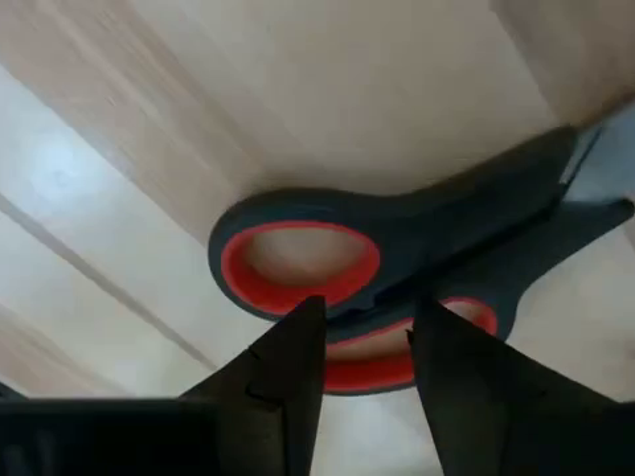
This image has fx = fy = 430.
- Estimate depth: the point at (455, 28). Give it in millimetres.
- 69 mm.
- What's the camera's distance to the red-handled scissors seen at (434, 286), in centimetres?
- 9.6 cm.
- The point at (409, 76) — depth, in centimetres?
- 7.5 cm.
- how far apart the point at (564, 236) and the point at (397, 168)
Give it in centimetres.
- 3.7 cm.
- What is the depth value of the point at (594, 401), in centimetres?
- 5.6 cm.
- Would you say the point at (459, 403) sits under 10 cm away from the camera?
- Yes.
